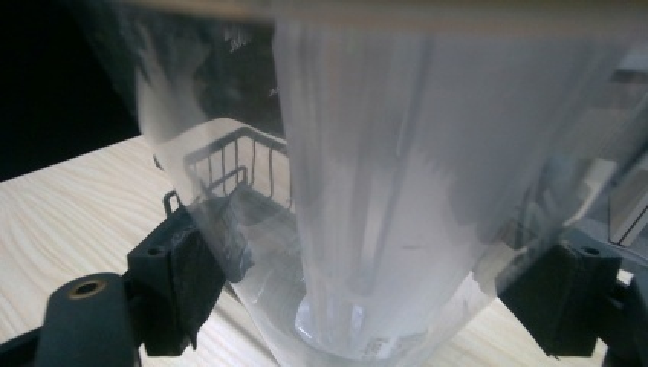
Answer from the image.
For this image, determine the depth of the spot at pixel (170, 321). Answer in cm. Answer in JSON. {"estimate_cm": 6.8}
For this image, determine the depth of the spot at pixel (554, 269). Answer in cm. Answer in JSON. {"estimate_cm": 7.2}
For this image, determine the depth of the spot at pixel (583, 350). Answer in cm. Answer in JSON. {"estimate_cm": 7.1}
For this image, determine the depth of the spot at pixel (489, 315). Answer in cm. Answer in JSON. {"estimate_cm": 28.2}
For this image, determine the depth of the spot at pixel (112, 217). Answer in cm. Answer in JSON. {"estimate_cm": 36.0}
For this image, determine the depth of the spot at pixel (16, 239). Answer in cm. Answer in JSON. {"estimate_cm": 32.7}
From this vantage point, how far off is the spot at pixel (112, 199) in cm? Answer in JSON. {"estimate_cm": 38.6}
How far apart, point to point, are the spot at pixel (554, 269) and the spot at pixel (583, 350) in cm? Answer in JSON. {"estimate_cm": 1.8}
